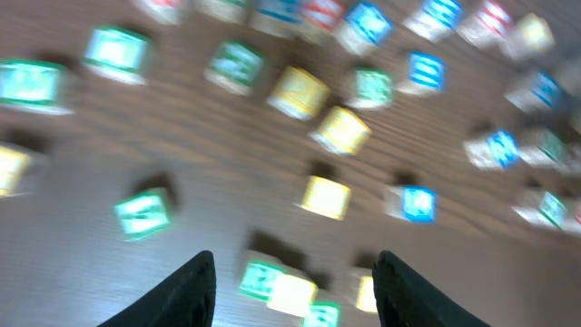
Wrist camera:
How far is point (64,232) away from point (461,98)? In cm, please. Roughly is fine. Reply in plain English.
In the real scene, point (64,232) and point (461,98) are separated by 41 cm, point to point.
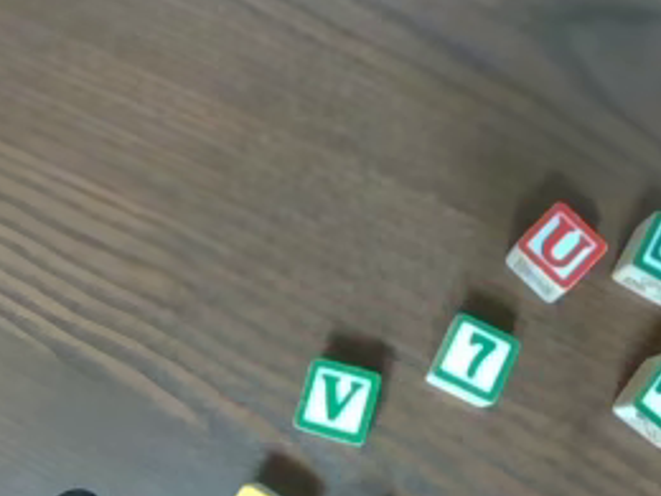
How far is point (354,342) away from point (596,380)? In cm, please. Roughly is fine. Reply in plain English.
In the real scene, point (354,342) and point (596,380) are separated by 11 cm, point to point.
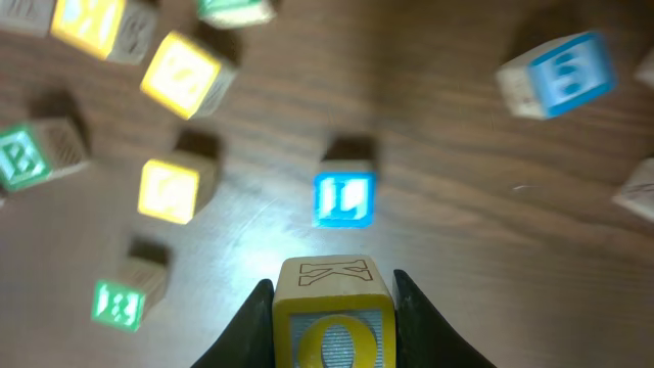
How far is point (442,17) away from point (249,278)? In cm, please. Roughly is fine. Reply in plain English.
In the real scene, point (442,17) and point (249,278) are separated by 20 cm, point to point.
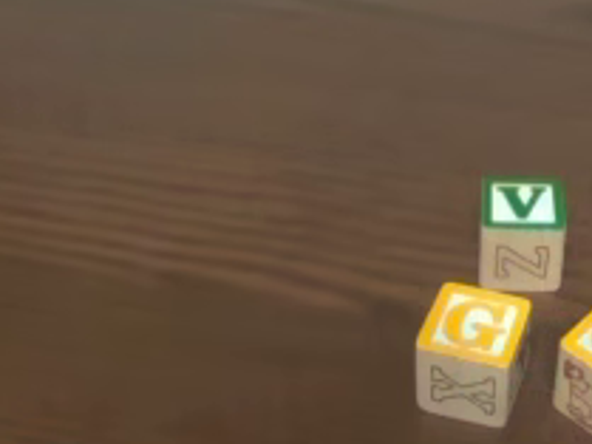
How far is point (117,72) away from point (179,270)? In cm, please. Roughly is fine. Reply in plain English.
In the real scene, point (117,72) and point (179,270) are separated by 16 cm, point to point.
